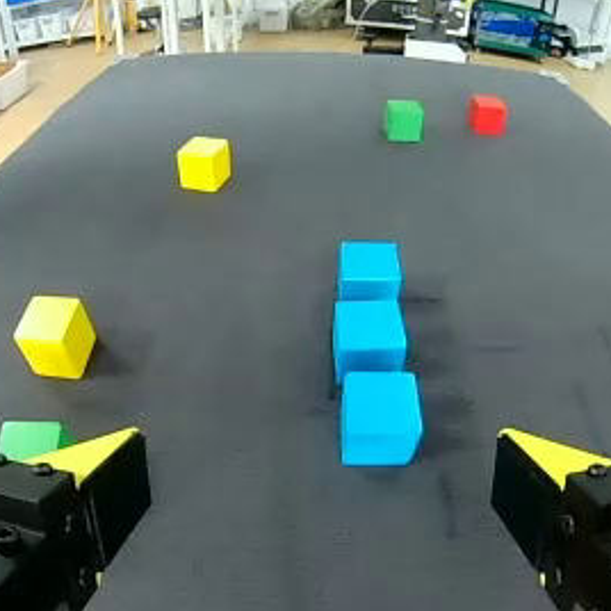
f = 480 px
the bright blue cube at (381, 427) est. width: 30 millimeters
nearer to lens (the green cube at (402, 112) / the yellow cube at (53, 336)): The yellow cube
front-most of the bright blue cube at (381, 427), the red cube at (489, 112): The bright blue cube
